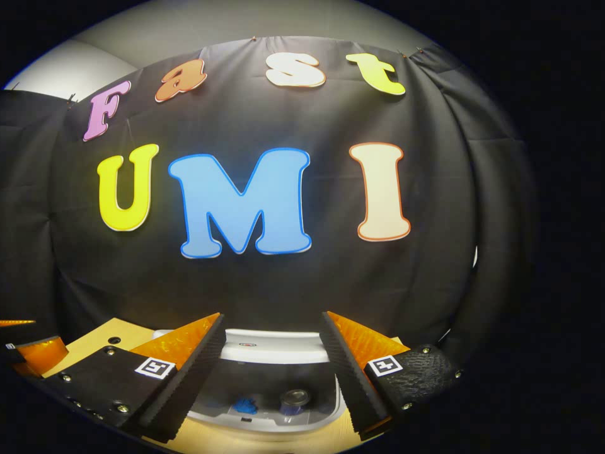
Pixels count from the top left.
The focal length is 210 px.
* **sensor-to-surface at (196, 155) distance:** 44.3 centimetres
* **estimated 3D distance, the surface at (377, 120) to the surface at (317, 98):** 18.3 centimetres
* **distance camera to the surface at (377, 120):** 47.5 centimetres
* **camera range to the surface at (243, 316):** 50.4 centimetres
* **the surface at (315, 104) depth:** 45.9 centimetres
* **the surface at (302, 279) depth:** 50.4 centimetres
* **3D dist the surface at (243, 316) to the surface at (302, 279):** 21.1 centimetres
